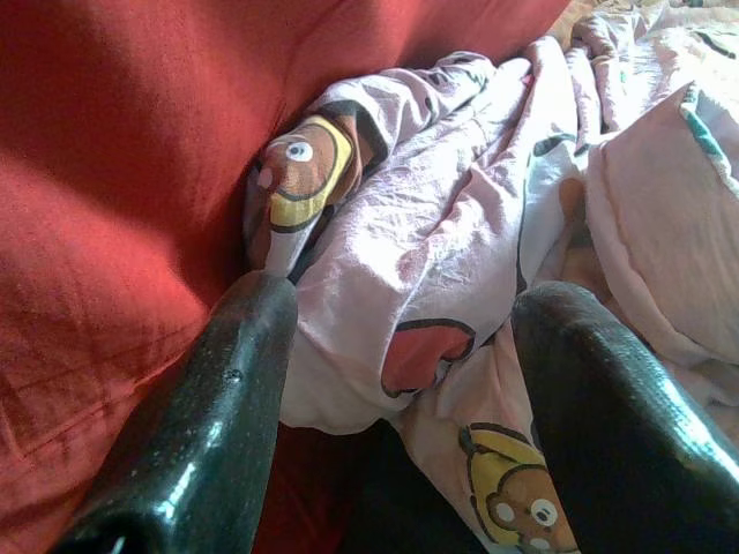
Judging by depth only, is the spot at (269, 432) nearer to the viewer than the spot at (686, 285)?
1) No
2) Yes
2)

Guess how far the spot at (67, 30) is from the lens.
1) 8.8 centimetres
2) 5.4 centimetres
1)

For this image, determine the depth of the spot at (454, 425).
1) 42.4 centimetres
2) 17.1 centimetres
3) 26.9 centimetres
3)

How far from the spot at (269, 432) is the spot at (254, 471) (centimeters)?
0.9 centimetres

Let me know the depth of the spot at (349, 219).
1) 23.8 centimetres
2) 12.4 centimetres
1)

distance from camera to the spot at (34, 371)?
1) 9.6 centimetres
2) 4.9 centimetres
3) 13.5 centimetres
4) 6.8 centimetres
3)

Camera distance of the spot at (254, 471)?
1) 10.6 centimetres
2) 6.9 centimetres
2)

